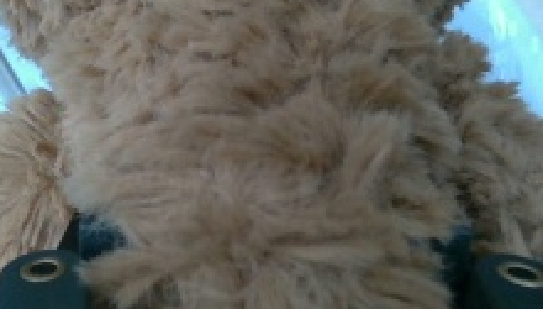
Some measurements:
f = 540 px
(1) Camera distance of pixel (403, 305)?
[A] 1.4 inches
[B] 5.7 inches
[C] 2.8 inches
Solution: [C]
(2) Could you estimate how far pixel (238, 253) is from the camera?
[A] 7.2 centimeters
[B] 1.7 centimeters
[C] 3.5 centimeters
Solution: [A]
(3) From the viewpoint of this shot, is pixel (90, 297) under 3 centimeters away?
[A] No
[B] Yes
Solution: [A]
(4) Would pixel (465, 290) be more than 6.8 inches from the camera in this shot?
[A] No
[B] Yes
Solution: [A]
